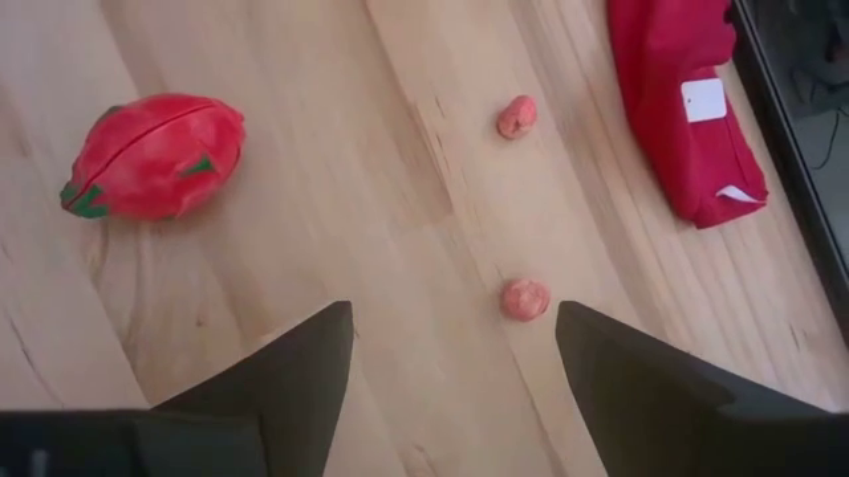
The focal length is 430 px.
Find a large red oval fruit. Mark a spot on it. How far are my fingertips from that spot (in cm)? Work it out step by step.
Where the fingertips would meet: at (462, 315), depth ≈ 10.9 cm
Large red oval fruit: at (157, 159), depth ≈ 16.3 cm
Ahead = object depth − fingertip depth = 16.3 − 10.9 = 5.4 cm
Right of the fingertips ≈ -11.1 cm
Down from the fingertips ≈ -5.0 cm
Straight-line distance = √(ahead² + right² + down²) = √(5.4² + (-11.1)² + (-5.0)²) = 13.3 cm
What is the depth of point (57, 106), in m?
0.19
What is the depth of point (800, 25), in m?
0.43
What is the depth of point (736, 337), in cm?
37.9
